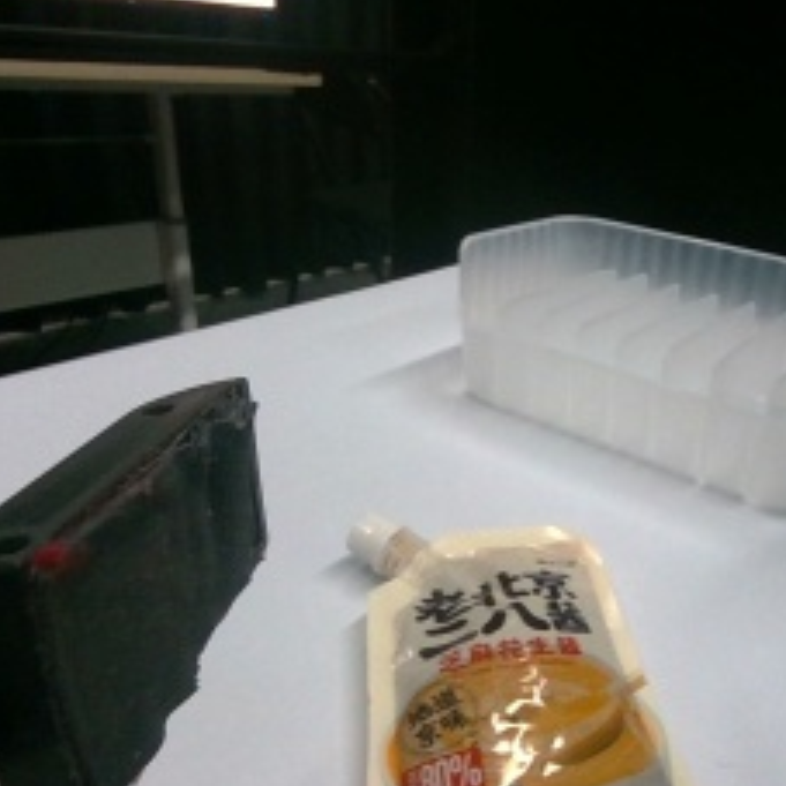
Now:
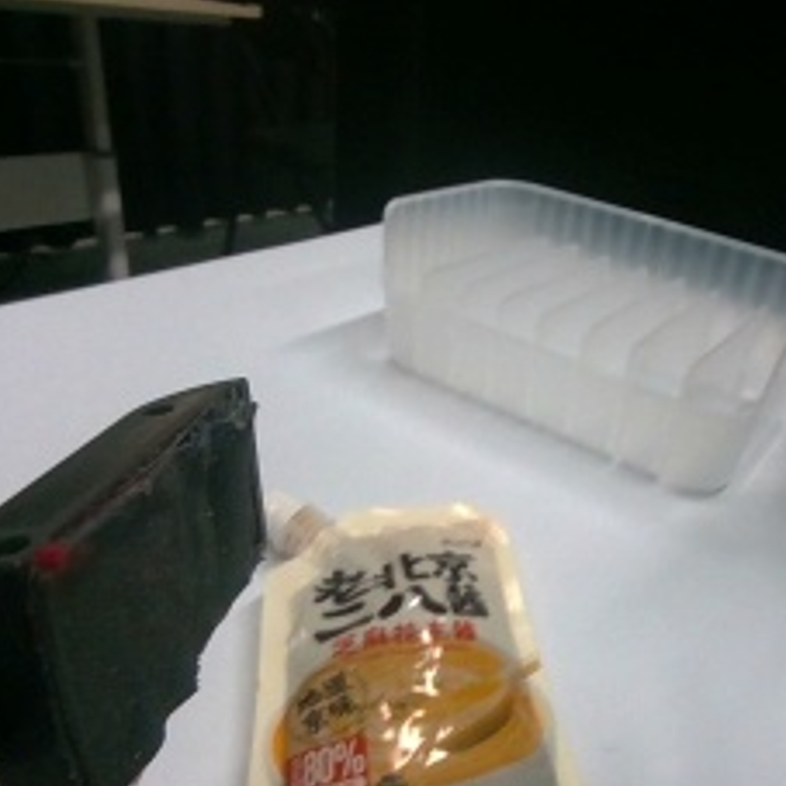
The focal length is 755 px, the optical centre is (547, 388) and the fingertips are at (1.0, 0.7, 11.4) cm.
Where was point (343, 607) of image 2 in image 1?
[446, 625]
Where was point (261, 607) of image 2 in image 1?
[366, 626]
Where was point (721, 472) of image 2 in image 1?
out of view
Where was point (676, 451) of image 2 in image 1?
[762, 472]
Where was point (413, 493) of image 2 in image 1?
[502, 517]
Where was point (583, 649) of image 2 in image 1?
[686, 665]
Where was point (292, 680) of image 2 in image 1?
[402, 695]
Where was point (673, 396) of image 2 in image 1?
[755, 417]
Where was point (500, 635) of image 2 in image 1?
[604, 651]
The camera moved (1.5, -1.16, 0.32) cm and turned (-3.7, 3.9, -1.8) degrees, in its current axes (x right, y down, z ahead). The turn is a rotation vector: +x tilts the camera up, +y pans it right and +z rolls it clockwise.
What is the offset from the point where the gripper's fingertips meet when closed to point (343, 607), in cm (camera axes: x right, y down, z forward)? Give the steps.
Match in image 1: (446, 625)
Lens distortion: small
Without the rotation = (446, 625) rotated by (3.7, -3.9, 1.8) degrees = (389, 571)
Shift in x = 389 - 343 = 46 px
Pixels from centre = 389 - 547 = -158 px
Depth = (focal length * move right - pixels from centre * move ahead) / shift = (755 * 1.5 - (-158) * 0.32) / 46 = (1132.5 - (-50.56)) / 46 = 1183.06 / 46 = 25.7 cm
Right of the camera = (x - centre x) * depth / focal length = (343 - 547) * 25.7 / 755 = -6.9 cm
Down from the camera = (y - centre y) * depth / focal length = (607 - 388) * 25.7 / 755 = 7.5 cm
Offset = (right, down, depth) - fingertips = (-6.9, 7.5, 25.7) - (1.0, 0.7, 11.4) = (-7.9, 6.8, 14.3) cm
Would closing now pinch that exact spot? no
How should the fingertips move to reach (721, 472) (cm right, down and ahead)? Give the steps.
Match in image 1: out of view, so can't triangulate
Depth: about 36.0 cm
Right of the camera = (x - centre x) * depth / focal length = (721 - 547) * 36.0 / 755 = 8.3 cm
Down from the camera = (y - centre y) * depth / focal length = (472 - 388) * 36.0 / 755 = 4.0 cm
Offset = (right, down, depth) - fingertips = (8.3, 4.0, 36.0) - (1.0, 0.7, 11.4) = (7.3, 3.3, 24.6) cm
Would closing now pinch that exact spot? no
